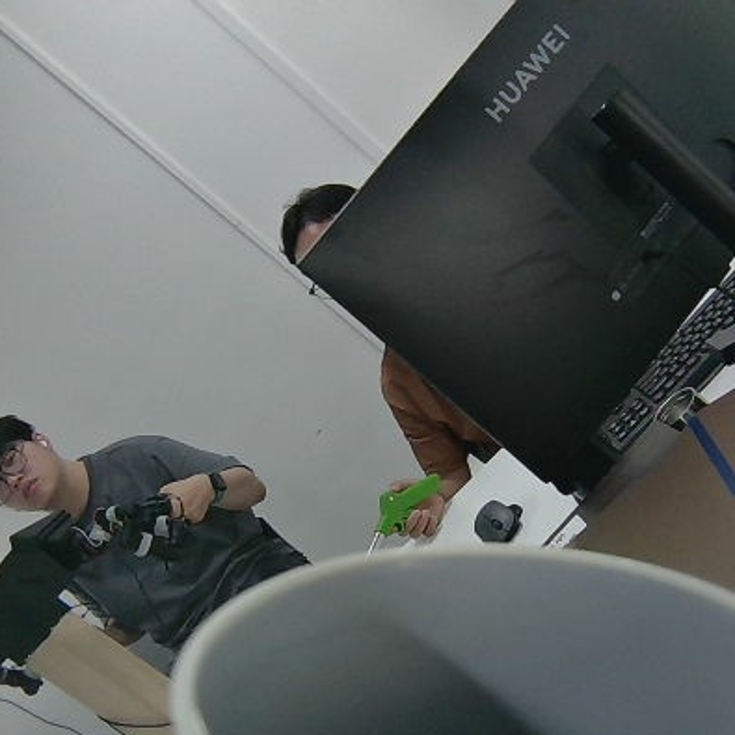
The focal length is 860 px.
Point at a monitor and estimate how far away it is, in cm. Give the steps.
Pixel: (512, 250)
Edge pixels: (457, 74), (718, 277)
Apparent span = √((718 − 457)² + (277 − 74)²) = 331 px
Actual span ≈ 31.6 cm
Depth = focal length × actual span / apparent span = 860 × 31.6 / 331 = 82.1 cm
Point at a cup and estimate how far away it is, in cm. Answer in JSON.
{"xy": [479, 717], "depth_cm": 14.9}
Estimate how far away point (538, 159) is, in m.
0.784
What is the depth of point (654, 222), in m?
0.818
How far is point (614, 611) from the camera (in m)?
0.143
